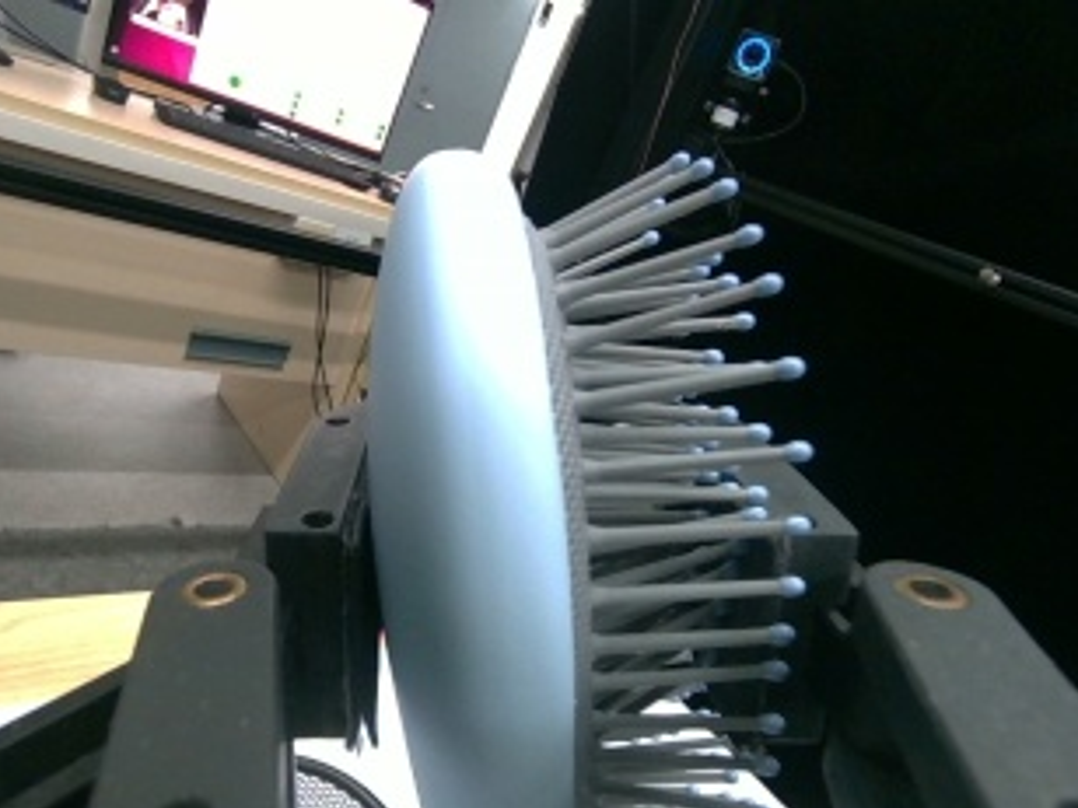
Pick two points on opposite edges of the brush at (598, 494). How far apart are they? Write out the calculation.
Physical size ≈ 4.3 cm
Edges: (372, 494), (764, 494)
Apparent size = 764 - 372 = 392 px
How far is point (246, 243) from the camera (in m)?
1.062
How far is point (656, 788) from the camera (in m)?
0.077
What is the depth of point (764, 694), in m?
0.080
